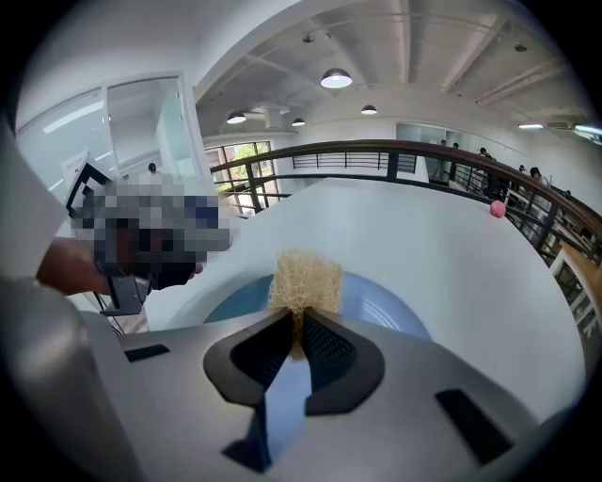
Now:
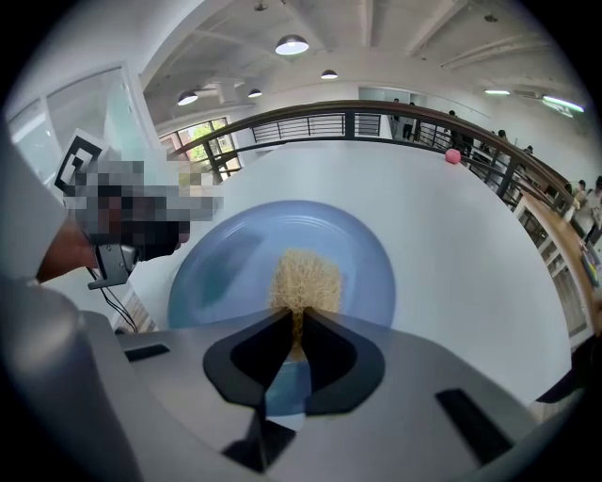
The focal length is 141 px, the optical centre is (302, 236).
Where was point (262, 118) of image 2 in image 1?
[303, 149]
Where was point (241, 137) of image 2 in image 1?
[281, 164]
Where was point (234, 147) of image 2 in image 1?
[274, 172]
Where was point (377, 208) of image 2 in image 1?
[423, 284]
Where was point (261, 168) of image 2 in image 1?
[297, 204]
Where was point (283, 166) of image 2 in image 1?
[320, 207]
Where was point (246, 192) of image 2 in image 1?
[279, 232]
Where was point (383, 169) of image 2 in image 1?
[427, 227]
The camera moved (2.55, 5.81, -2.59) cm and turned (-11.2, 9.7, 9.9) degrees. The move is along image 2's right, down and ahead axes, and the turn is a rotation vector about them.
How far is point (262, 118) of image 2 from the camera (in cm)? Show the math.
In image 1: (303, 149)
Lens distortion: too large to triangulate
Depth ≈ 83.3 cm
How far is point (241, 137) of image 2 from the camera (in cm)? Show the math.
In image 1: (281, 164)
Lens distortion: too large to triangulate
Depth ≈ 574.9 cm
